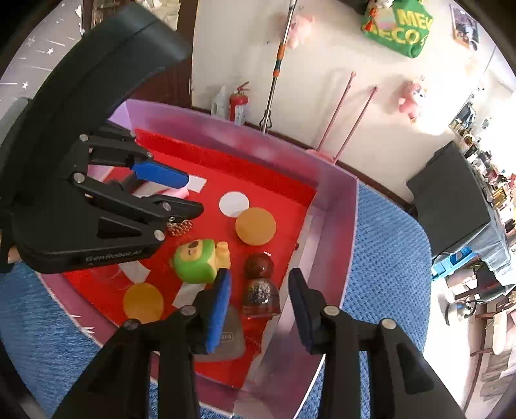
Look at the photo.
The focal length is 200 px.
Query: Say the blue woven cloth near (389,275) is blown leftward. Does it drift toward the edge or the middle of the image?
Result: The middle
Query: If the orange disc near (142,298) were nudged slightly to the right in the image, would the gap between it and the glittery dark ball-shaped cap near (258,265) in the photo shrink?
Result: Yes
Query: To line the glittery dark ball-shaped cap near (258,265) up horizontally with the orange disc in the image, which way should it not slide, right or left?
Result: Right
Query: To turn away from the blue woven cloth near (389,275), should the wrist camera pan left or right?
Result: Left
